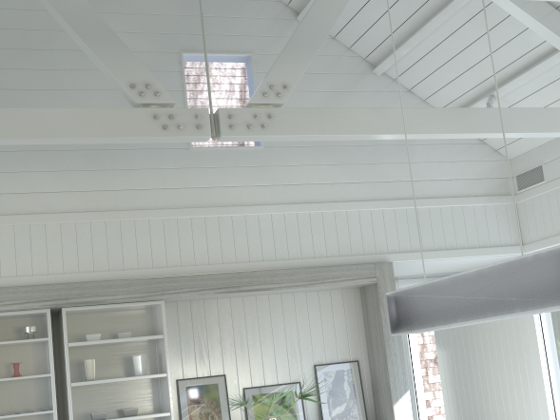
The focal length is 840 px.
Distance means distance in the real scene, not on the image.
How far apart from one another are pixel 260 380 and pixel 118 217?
7.02 ft

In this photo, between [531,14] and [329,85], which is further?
[329,85]

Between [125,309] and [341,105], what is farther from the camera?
[341,105]

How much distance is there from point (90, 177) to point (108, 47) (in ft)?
7.61

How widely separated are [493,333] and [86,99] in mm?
5299

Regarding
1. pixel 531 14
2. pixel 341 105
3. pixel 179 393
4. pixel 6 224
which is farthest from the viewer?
pixel 341 105

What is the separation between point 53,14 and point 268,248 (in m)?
3.35

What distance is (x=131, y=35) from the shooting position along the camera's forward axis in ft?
27.0

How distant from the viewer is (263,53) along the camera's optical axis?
28.4 feet

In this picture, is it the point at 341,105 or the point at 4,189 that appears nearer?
the point at 4,189

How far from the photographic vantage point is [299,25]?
6219 millimetres

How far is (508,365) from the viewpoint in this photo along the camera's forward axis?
9512 millimetres

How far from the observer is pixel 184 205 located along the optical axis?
316 inches

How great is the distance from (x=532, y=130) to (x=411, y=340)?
5.80m

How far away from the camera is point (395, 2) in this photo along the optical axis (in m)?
7.99

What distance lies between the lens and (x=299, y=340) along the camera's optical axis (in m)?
8.48

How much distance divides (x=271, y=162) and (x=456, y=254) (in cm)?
222

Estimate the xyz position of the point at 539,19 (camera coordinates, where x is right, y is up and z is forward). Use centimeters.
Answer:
(212, 155, 696)

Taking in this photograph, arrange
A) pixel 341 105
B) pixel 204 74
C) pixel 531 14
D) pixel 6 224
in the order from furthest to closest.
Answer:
1. pixel 204 74
2. pixel 341 105
3. pixel 6 224
4. pixel 531 14

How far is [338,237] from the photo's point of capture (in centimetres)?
849

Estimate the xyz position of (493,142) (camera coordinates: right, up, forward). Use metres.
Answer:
(2.33, 0.74, 9.21)

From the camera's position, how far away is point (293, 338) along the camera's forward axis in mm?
8468

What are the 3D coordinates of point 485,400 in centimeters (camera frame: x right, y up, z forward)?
(245, -228, 997)
